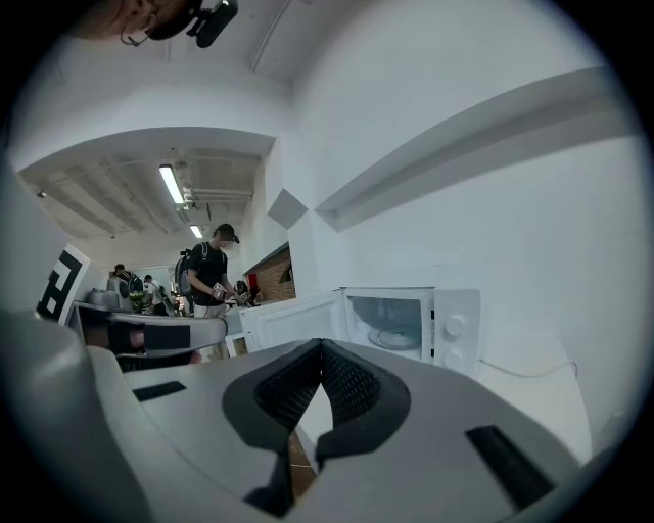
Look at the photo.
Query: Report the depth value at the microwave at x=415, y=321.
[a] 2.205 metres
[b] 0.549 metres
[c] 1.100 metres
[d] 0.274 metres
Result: b
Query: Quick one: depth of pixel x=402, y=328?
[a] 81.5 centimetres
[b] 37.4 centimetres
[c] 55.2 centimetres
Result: c
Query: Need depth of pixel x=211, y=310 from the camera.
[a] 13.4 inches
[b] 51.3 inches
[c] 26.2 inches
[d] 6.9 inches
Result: b
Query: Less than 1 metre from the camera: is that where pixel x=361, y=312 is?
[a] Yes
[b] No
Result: a
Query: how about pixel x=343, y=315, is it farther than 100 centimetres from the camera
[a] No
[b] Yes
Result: a
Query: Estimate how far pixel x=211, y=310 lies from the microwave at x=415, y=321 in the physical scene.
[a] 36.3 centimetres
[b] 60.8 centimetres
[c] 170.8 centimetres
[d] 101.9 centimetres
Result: c
